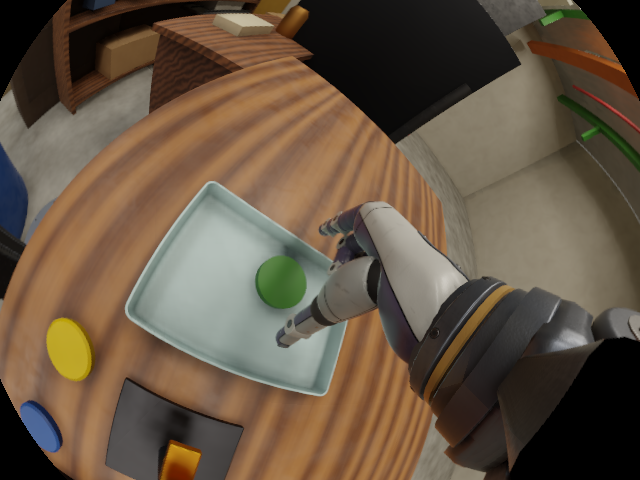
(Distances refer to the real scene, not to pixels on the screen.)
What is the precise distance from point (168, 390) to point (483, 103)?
18.961 ft

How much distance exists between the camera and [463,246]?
3.496 m

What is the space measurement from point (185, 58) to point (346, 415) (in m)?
1.218

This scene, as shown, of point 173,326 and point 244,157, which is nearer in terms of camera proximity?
point 173,326

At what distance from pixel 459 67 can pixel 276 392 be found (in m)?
1.498

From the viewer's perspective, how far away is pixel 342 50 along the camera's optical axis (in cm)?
86.4

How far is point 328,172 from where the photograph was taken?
14.35 inches

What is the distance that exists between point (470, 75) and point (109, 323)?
157.5 cm

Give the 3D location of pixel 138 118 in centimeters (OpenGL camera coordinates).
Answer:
(-110.5, 74.0, -78.3)

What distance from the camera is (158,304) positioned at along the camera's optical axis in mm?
152

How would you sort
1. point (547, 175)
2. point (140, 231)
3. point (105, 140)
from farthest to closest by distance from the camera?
point (547, 175) → point (105, 140) → point (140, 231)

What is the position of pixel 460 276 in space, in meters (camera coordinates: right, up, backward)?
(0.058, -0.015, -0.073)

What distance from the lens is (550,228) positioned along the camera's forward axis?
2.522 m

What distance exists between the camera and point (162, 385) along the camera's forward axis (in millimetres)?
125

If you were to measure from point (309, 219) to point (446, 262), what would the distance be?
0.238 metres

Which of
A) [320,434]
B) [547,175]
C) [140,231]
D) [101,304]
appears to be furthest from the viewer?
[547,175]

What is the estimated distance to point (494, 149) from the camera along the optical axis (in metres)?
3.687

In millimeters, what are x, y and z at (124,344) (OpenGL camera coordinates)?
(-182, -98, -117)

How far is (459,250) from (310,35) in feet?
12.405

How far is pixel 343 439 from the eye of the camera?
8.08 inches

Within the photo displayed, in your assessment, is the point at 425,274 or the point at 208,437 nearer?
the point at 425,274

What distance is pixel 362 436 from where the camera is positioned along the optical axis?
0.730 ft

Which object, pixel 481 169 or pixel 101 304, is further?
pixel 481 169
